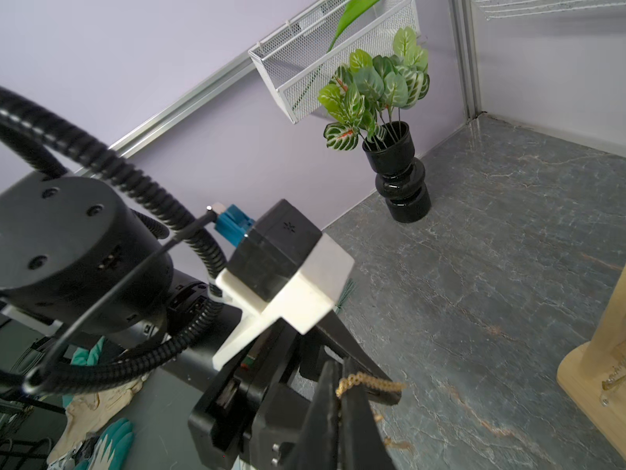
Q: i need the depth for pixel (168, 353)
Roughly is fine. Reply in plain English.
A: The camera is 6 inches from pixel (168, 353).
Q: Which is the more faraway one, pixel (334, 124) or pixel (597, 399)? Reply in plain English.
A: I'd go with pixel (334, 124).
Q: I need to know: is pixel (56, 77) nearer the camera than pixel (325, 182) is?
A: Yes.
